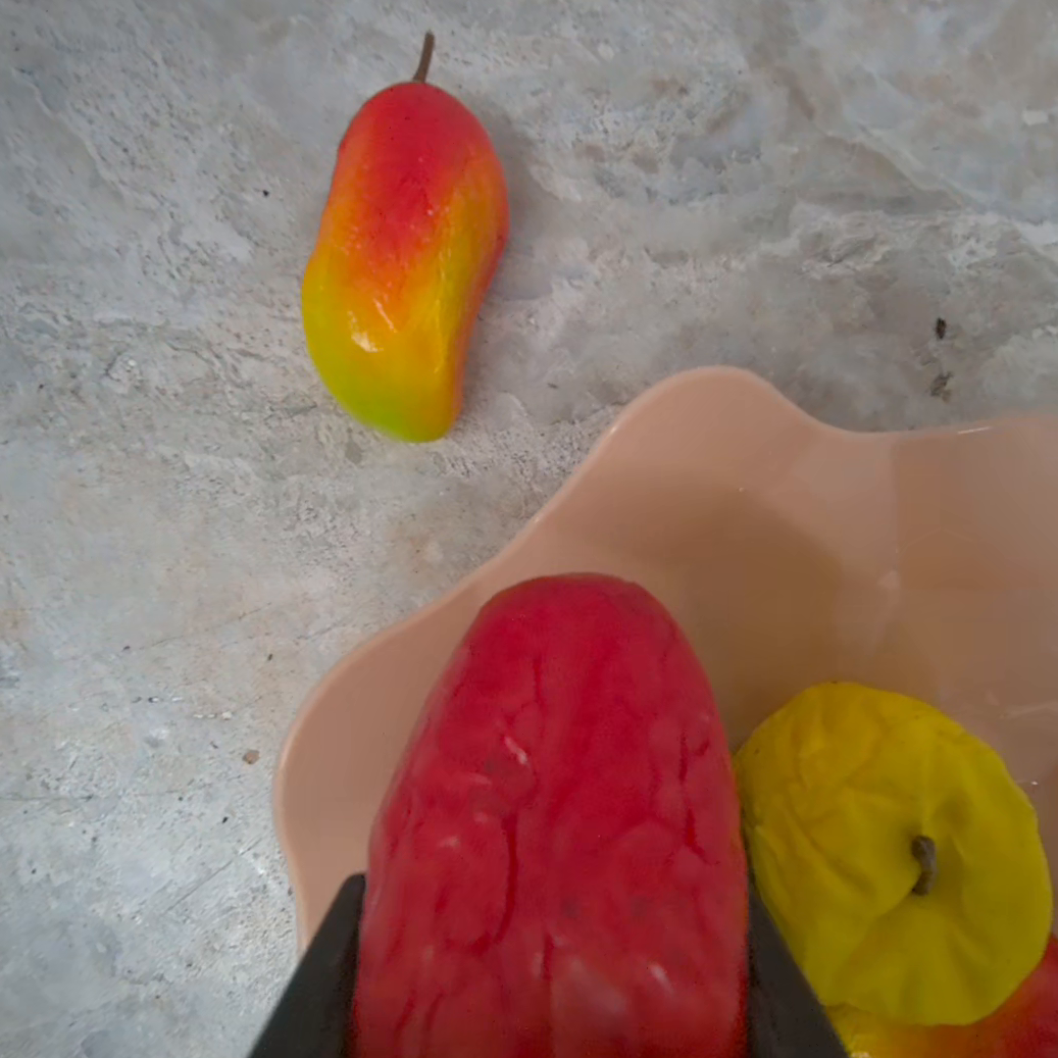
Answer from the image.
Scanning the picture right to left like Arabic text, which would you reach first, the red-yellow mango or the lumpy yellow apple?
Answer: the lumpy yellow apple
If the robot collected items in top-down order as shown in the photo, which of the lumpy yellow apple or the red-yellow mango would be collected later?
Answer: the lumpy yellow apple
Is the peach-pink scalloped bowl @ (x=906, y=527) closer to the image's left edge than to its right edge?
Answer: no
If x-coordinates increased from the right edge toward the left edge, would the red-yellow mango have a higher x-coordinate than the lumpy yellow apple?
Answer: yes
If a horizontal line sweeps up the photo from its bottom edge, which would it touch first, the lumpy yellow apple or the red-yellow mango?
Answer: the lumpy yellow apple
